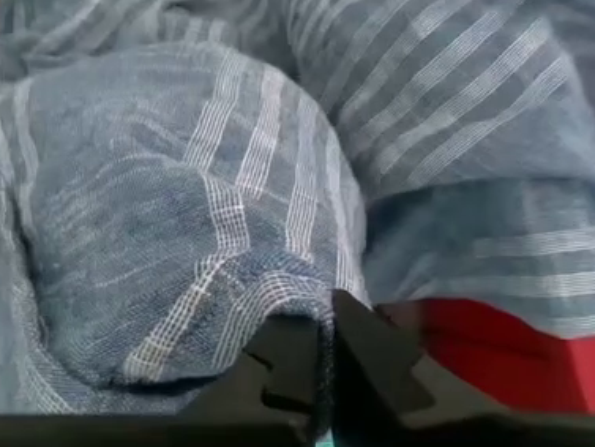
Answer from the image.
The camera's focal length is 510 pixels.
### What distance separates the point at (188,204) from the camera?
11.5 centimetres.

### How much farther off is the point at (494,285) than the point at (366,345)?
16.0 centimetres.

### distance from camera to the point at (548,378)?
23.3 centimetres.

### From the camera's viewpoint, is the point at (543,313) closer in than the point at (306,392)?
No.

